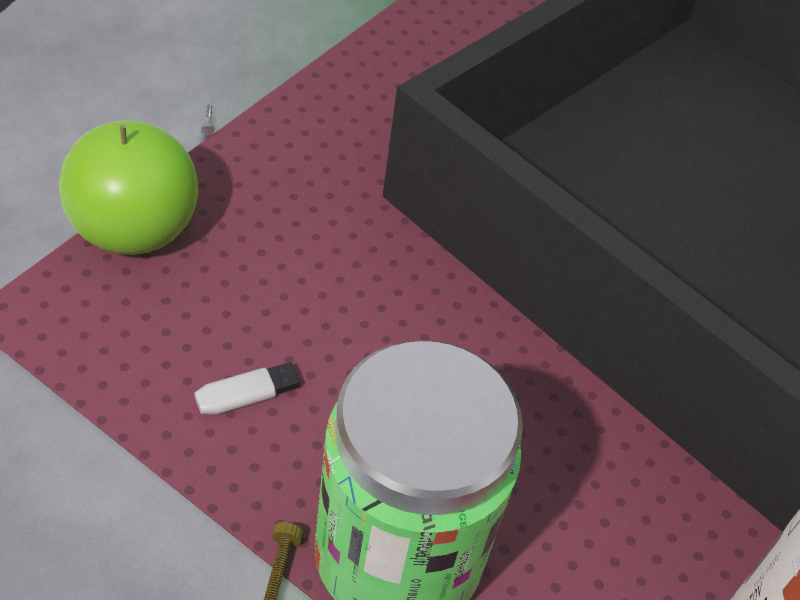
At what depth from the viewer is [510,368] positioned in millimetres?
553

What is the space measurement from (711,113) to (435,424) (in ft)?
1.154

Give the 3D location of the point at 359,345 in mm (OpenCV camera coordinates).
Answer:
(-19, 21, 552)

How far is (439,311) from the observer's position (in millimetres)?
569

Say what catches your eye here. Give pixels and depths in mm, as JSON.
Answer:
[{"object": "jar", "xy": [416, 474], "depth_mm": 388}]

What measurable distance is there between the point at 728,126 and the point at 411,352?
33.0 cm

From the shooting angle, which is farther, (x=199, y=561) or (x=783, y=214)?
(x=783, y=214)

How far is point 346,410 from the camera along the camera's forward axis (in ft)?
1.314

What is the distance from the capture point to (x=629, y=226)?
61.3 cm

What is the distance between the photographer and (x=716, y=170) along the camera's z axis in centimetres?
64.5

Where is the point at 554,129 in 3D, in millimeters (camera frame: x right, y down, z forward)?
(85, -94, 652)

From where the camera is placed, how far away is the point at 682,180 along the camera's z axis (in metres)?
0.638

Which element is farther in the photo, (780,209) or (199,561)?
(780,209)

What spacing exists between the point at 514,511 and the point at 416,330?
4.02 inches

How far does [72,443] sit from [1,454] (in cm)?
2.9

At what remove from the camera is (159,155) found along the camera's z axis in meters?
0.538

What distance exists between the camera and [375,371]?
411mm

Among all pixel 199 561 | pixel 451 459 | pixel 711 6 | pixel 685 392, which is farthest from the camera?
pixel 711 6
